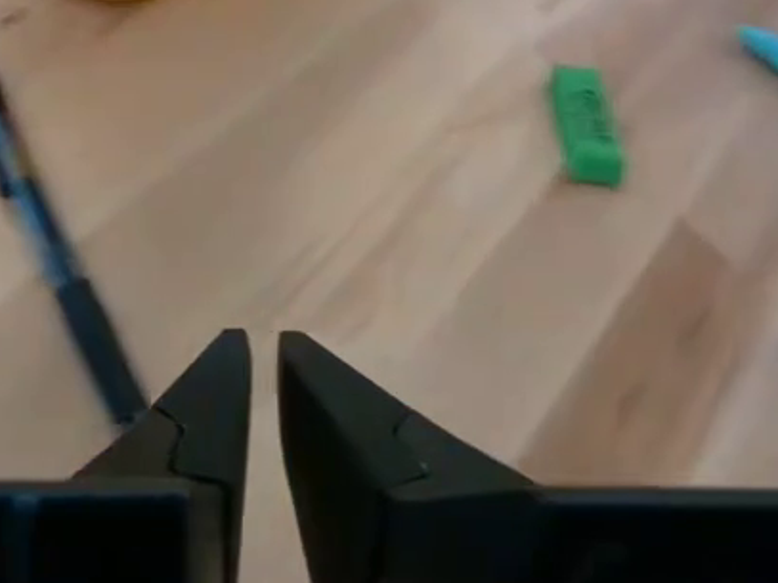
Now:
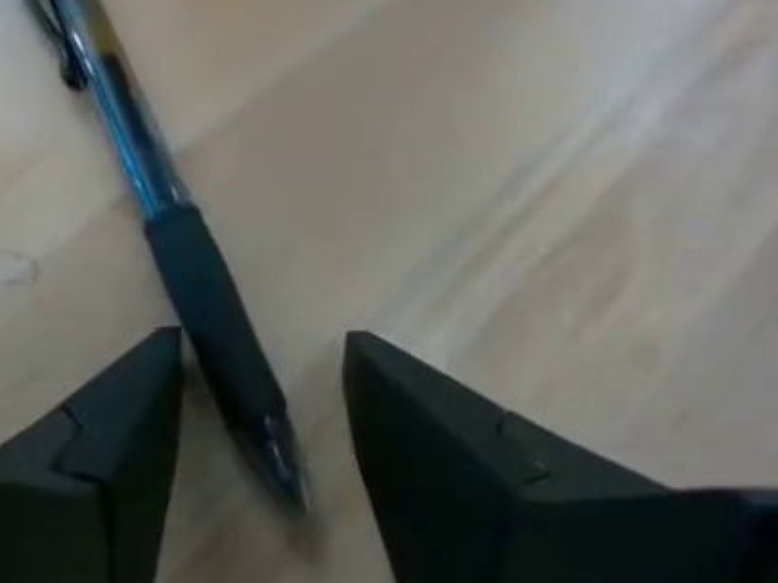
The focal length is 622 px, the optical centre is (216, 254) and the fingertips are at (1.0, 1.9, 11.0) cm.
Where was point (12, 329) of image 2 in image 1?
out of view
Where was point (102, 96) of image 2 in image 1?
[24, 206]
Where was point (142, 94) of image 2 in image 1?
[51, 201]
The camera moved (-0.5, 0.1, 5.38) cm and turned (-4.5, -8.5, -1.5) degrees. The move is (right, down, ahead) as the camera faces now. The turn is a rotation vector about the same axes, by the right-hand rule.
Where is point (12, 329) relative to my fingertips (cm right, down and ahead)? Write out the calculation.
Same point in image 1: out of view, so can't triangulate
Depth: about 9.6 cm
Right of the camera = (x - centre x) * depth / focal length = (12 - 216) * 9.6 / 622 = -3.1 cm
Down from the camera = (y - centre y) * depth / focal length = (329 - 254) * 9.6 / 622 = 1.2 cm
Offset = (right, down, depth) - fingertips = (-3.1, 1.2, 9.6) - (1.0, 1.9, 11.0) = (-4.1, -0.7, -1.4) cm
Is that point where the fingertips would close? maybe
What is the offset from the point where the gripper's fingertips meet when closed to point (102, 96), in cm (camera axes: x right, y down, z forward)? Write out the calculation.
Same point in image 1: (24, 206)
Lens distortion: small
Corrected for the turn = (24, 206) rotated by (4.5, 8.5, 1.5) degrees = (122, 155)
Shift in y = 155 - 96 = 59 px
Pixels from centre = 155 - 254 = -99 px
Depth = (focal length * move down - pixels from centre * move ahead) / shift = (622 * 0.1 - (-99) * 5.38) / 59 = (62.2 - (-532.62)) / 59 = 594.82 / 59 = 10.1 cm
Right of the camera = (x - centre x) * depth / focal length = (102 - 216) * 10.1 / 622 = -1.9 cm
Down from the camera = (y - centre y) * depth / focal length = (96 - 254) * 10.1 / 622 = -2.6 cm
Offset = (right, down, depth) - fingertips = (-1.9, -2.6, 10.1) - (1.0, 1.9, 11.0) = (-2.9, -4.5, -0.9) cm
Is that point where the fingertips would close? no
